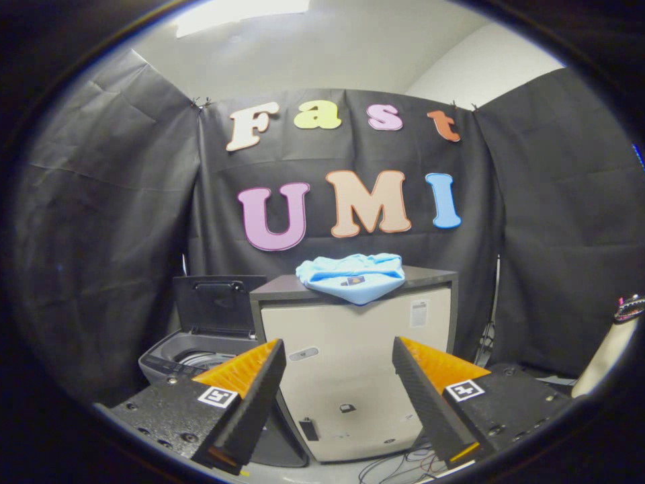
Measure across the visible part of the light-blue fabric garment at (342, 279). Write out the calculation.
Physical size: about 16.8 cm
Edges: (301, 281), (404, 278)
Size in the image = sqrt((404 - 301)^2 + (281 - 278)^2) = 103 px
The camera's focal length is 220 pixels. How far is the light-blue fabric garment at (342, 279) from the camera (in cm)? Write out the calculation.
Distance = focal length * physical size / size in the image = 220 * 16.8 / 103 = 35.9 cm
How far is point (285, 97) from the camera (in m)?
0.826
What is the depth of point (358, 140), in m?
0.857
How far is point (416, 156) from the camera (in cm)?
87.2
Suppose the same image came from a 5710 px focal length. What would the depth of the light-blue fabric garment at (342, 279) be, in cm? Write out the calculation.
Distance = focal length * physical size / size in the image = 5710 * 16.8 / 103 = 931.3 cm
